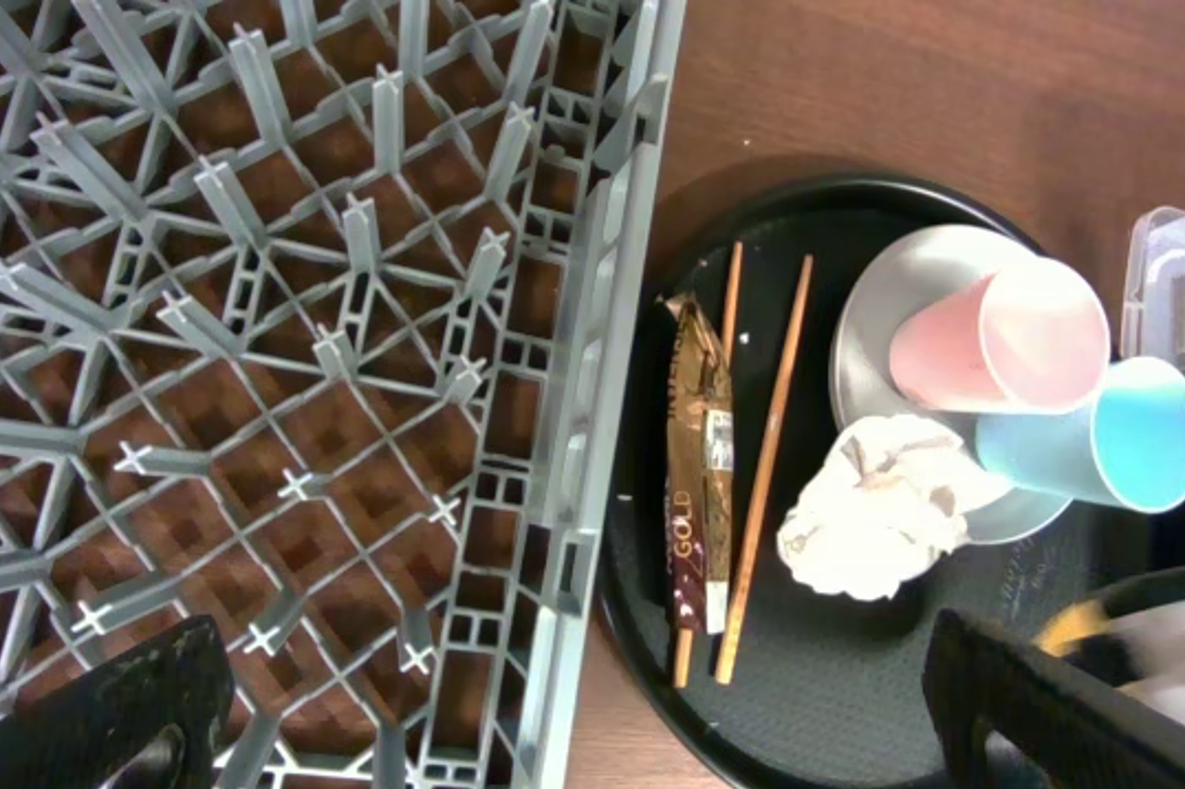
<question>To place the small pale blue cup at 1117,452 at the white tissue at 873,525, which direction across the image would it travel, left or right?</question>
<answer>left</answer>
<question>is the pink cup at 1001,351 narrow enough for a gripper opening of 3 cm?</question>
<answer>no</answer>
<question>With the white tissue as the reference, is the pink cup at 1001,351 down or up on screen?</question>
<answer>up</answer>
<question>Which direction, right or left, would a robot push the plate at 921,267 to get it to the small pale blue cup at 1117,452?</question>
<answer>right</answer>
